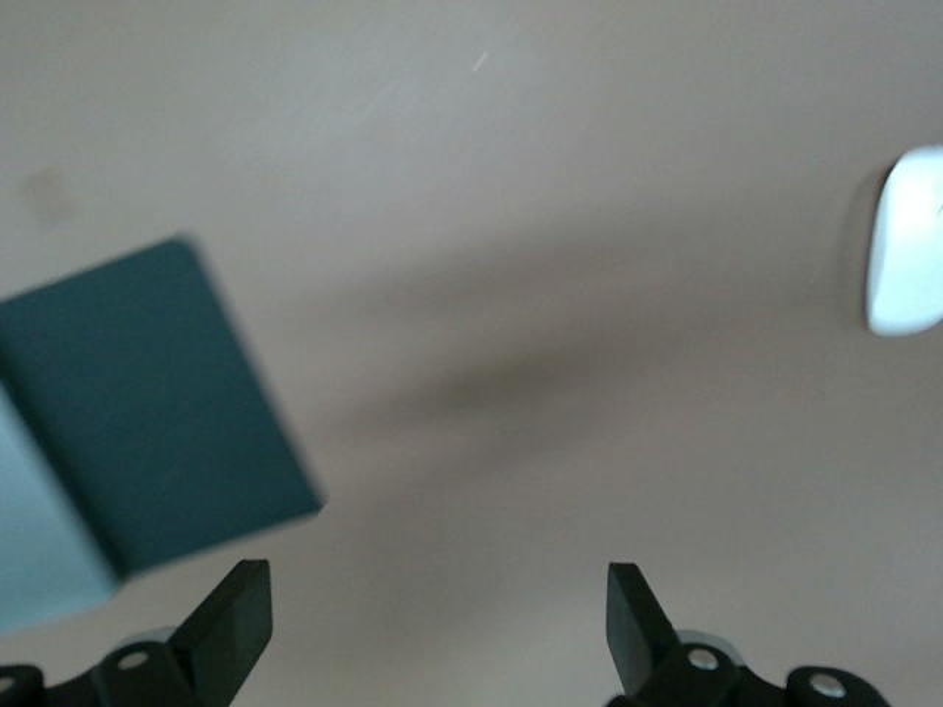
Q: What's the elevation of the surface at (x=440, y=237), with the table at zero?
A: 0.0cm
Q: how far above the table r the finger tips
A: 22.4cm
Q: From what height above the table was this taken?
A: 36.4cm
